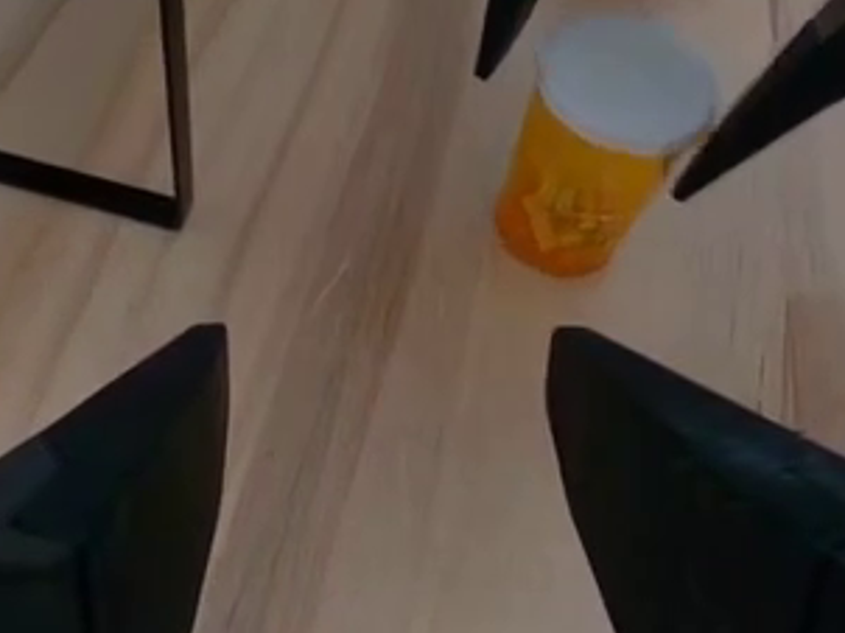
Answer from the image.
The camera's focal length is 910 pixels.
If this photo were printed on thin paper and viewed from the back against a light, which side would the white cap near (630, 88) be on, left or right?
left
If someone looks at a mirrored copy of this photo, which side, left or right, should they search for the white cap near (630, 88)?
left
